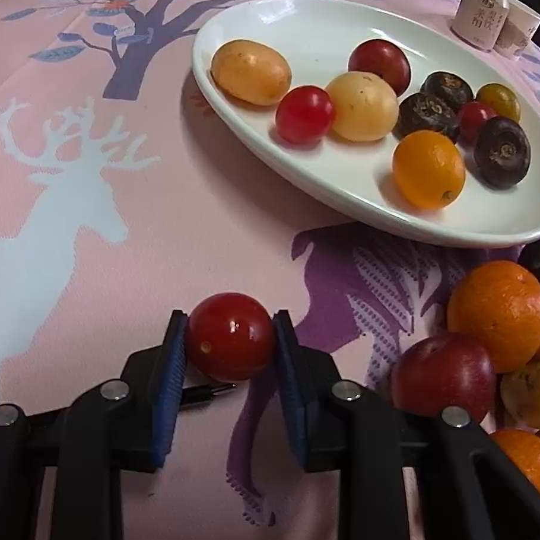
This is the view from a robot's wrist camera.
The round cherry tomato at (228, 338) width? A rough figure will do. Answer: 3 cm.
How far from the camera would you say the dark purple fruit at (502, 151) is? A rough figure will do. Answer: 16 cm.
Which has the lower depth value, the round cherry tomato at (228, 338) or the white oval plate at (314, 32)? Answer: The round cherry tomato.
